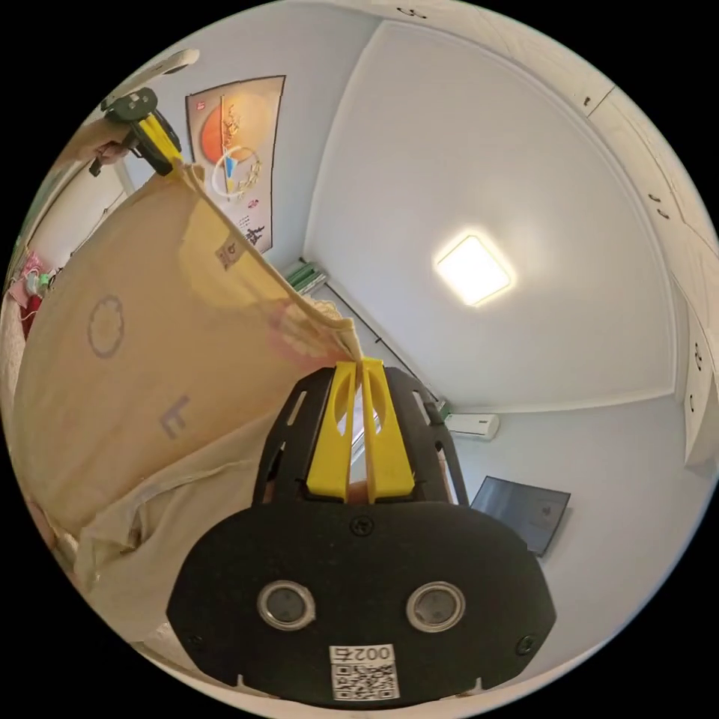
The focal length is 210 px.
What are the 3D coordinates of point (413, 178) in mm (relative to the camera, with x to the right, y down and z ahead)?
(460, -1695, 1451)

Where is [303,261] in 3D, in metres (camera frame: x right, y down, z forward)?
(-1.014, -1.785, 3.307)

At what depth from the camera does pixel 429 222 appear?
172.4 centimetres

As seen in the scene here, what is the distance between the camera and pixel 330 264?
315.9cm

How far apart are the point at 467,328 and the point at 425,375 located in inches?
57.63

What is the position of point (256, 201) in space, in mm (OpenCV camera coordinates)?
(-1081, -1665, 1609)

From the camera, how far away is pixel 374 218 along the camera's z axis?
205.8 cm

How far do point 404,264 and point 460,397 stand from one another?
245.9cm

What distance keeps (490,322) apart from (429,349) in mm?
1141

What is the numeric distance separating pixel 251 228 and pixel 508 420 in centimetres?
440.4

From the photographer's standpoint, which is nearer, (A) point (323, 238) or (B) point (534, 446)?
(B) point (534, 446)

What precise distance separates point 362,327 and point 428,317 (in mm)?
1189

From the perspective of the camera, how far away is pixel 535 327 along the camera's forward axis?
1.739 m

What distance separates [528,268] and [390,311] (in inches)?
78.44

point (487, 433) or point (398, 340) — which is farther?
point (398, 340)

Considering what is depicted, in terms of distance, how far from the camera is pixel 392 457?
6.9cm

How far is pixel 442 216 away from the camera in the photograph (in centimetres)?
159.1

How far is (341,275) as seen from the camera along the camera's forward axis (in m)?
3.201

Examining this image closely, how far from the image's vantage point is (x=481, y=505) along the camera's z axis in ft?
6.574

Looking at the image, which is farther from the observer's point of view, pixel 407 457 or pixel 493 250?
pixel 493 250

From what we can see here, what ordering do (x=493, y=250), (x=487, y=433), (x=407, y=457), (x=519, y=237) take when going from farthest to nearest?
(x=487, y=433), (x=493, y=250), (x=519, y=237), (x=407, y=457)

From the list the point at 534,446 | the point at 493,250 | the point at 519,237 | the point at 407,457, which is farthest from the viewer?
the point at 534,446

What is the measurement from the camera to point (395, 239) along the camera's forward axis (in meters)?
2.117
